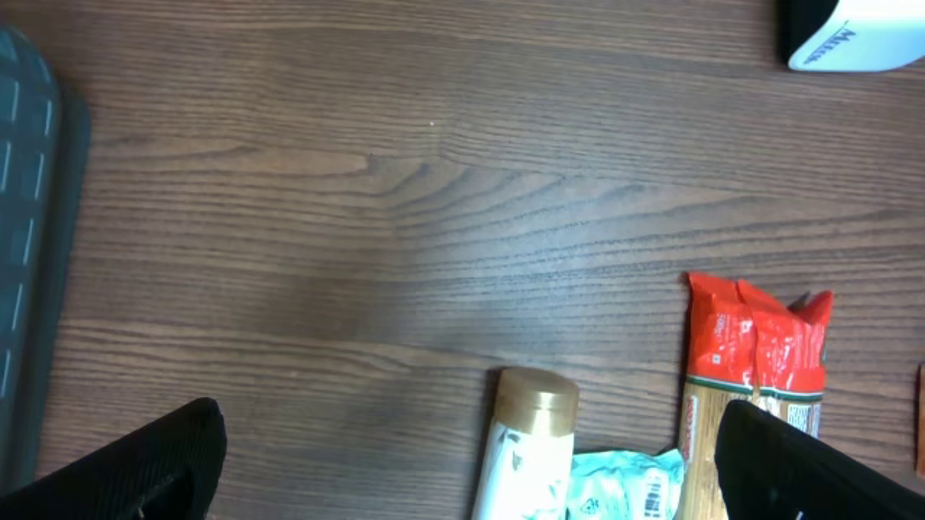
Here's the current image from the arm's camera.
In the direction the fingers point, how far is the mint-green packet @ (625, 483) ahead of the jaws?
0.123 m in the pointing direction.

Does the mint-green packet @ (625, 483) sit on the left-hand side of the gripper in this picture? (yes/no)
no

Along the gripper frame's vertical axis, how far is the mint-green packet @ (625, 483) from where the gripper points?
Just 0.172 m down.

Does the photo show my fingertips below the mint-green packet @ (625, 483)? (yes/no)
No.

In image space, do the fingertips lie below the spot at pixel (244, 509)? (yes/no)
No.

